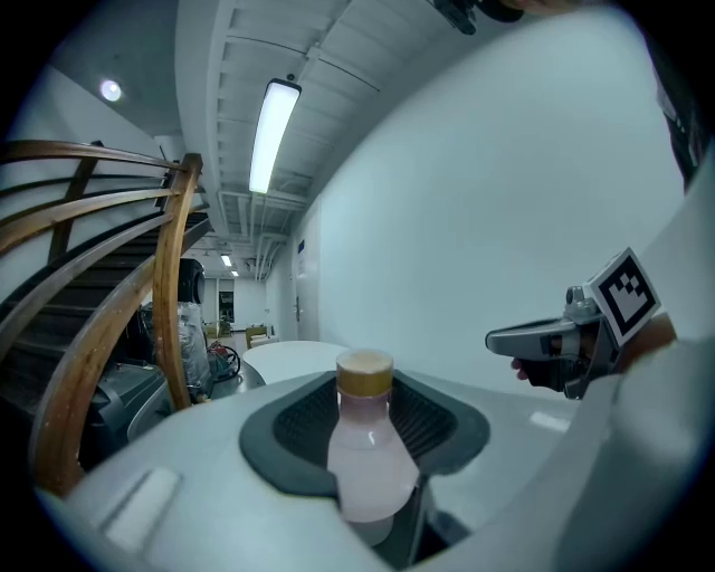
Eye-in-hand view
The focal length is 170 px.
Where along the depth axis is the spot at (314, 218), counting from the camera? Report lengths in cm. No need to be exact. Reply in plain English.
From the viewpoint of this photo, the spot at (314, 218) is 157 cm away.
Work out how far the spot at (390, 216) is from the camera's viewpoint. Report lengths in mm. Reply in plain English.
The range from the camera to the spot at (390, 216) is 762 mm.
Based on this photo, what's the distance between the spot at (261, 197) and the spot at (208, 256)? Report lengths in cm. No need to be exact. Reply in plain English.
The real-world distance between the spot at (261, 197) and the spot at (208, 256) is approximately 246 cm.
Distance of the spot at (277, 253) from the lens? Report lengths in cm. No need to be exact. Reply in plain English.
Looking through the camera, the spot at (277, 253) is about 329 cm away.
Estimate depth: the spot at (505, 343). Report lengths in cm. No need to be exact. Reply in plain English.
From the lens, the spot at (505, 343) is about 15 cm away.
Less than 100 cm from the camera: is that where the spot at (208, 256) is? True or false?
false
